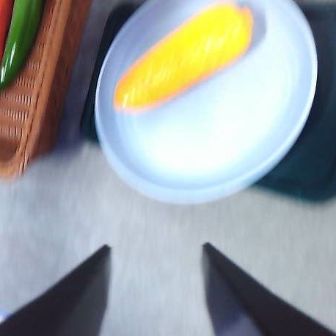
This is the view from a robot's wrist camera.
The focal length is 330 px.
Work out how far left or right the plate near x=229, y=140 is from the claw.
right: 6.5 cm
How much more must the gripper move forward for its fingers to be level with the plate near x=229, y=140?
approx. 17.7 cm
